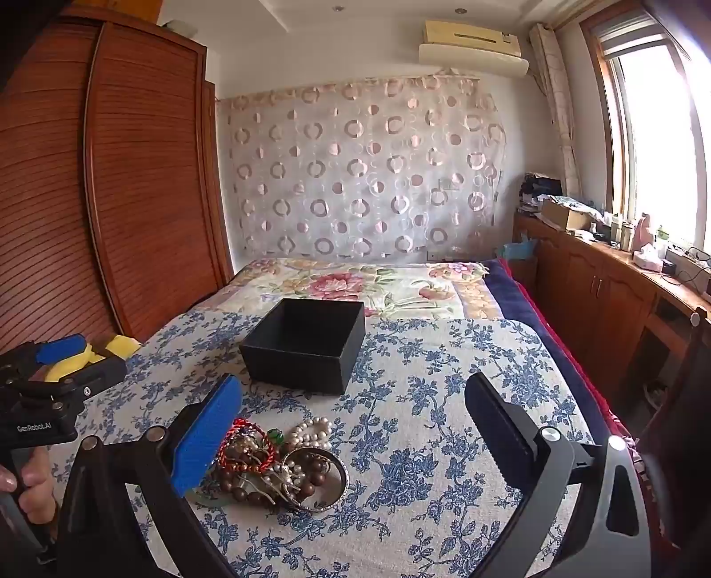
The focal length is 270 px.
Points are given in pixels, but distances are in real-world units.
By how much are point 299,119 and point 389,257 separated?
136.7 centimetres

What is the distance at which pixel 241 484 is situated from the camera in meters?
0.187

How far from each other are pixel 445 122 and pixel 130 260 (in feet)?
7.062

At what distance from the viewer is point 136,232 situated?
787mm

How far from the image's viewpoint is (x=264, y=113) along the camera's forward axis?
1.792m

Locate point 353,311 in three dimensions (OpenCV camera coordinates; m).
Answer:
(0.000, 0.017, 0.383)

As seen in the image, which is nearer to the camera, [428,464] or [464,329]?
[428,464]

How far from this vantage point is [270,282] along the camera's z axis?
1345 millimetres

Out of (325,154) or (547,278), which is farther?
(325,154)

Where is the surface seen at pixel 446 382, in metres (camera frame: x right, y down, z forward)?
(0.110, 0.098, 0.305)

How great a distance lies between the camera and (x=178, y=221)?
1.043 meters

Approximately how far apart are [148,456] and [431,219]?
7.242 feet

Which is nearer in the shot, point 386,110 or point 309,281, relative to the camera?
point 309,281

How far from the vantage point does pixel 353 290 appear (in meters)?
1.246

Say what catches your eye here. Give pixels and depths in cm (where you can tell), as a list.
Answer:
- floral bedcover (445, 445): 22.6 cm
- black box (307, 345): 38.3 cm
- stiff metal bangle (331, 483)

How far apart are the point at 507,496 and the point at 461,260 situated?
2135mm

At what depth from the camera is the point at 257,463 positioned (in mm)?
202

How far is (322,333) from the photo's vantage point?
15.73 inches
